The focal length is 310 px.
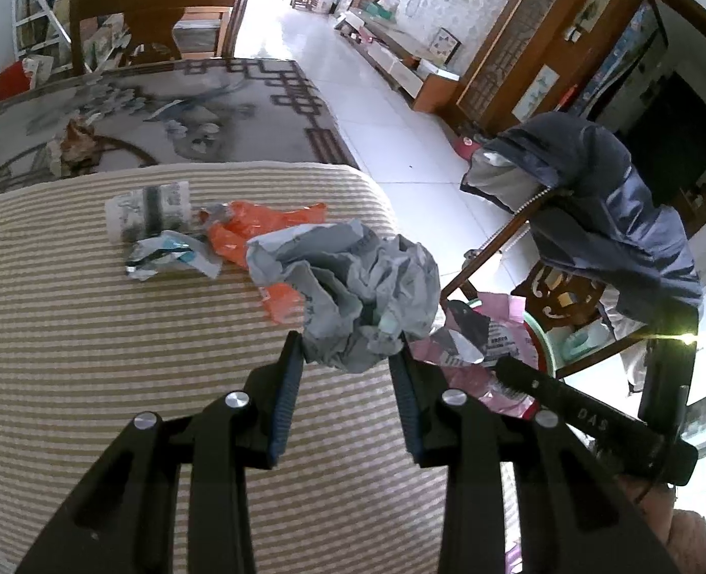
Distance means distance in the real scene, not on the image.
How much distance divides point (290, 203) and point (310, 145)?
0.404 feet

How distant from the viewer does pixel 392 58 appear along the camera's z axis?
7.272 ft

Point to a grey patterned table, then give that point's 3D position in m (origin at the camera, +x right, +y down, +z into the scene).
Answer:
(145, 109), at (-0.316, -0.262, 0.342)

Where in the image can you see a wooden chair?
[155,17]

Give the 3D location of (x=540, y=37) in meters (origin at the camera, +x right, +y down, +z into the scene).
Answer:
(1.289, -1.630, 1.305)

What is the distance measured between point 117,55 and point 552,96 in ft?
7.432

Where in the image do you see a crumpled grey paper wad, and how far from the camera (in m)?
[349,292], 0.095 m

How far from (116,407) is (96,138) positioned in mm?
358

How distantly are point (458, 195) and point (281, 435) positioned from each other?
1.946 meters

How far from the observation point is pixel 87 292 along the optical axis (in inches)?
8.36

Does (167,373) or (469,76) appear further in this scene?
(469,76)

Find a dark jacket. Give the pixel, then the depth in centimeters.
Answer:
(600, 211), 41.8 centimeters

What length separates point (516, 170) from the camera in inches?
23.02

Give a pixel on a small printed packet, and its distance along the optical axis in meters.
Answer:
[150, 208], 0.219 meters

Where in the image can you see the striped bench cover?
[69, 338]

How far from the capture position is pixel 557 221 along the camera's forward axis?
508mm

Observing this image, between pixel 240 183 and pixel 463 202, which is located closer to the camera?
pixel 240 183

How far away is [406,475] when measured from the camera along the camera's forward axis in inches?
9.42

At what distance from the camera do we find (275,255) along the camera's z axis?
9.5 centimetres

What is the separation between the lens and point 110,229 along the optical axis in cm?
19.8

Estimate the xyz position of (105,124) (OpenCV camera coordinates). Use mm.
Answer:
(-363, -228, 304)

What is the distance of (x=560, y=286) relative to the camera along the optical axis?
0.564 metres

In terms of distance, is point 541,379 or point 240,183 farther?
point 240,183
